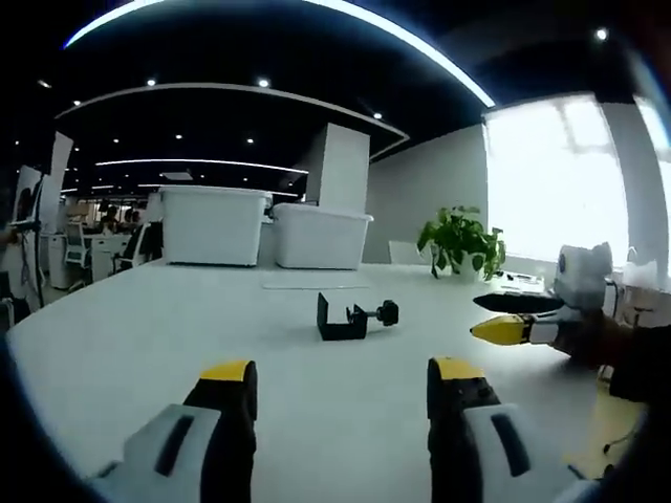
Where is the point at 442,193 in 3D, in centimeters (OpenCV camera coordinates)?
(144.0, -88.9, 281.8)

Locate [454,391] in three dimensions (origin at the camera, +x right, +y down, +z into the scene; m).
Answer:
(0.042, 0.051, 0.063)

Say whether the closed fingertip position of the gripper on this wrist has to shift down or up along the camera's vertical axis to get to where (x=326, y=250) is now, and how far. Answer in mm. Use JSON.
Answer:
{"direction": "up", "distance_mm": 69}

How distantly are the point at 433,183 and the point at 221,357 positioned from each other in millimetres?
3401

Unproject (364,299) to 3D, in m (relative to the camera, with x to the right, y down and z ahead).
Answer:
(0.049, 0.095, 0.475)

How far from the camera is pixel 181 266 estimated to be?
62.1cm

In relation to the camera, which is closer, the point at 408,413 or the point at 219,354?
the point at 408,413

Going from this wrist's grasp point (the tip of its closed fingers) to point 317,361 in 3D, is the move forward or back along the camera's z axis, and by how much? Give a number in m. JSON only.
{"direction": "forward", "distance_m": 0.083}

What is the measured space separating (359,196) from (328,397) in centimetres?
322.7

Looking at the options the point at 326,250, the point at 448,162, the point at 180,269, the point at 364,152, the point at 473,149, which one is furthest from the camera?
the point at 364,152

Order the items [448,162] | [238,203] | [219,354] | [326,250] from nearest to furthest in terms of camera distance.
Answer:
[219,354], [238,203], [326,250], [448,162]

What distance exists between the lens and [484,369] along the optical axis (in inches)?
7.01

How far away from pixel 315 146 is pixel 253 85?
5.070 ft

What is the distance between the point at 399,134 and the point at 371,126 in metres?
0.498

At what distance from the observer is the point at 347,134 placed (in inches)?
119.58

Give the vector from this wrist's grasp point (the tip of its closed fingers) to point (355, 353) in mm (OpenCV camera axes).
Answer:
(18, 59, 105)

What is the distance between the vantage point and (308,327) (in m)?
0.294

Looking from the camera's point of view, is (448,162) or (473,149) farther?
(448,162)

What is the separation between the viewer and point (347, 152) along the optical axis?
3.063 m

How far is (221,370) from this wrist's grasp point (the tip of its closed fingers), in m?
0.069

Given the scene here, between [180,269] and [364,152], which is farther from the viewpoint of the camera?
[364,152]

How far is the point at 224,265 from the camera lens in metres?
0.755

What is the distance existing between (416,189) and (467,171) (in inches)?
40.08

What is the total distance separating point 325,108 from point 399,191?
6.295 feet

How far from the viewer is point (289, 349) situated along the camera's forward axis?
0.224m

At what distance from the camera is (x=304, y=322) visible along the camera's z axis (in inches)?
12.40

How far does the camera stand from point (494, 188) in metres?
2.049
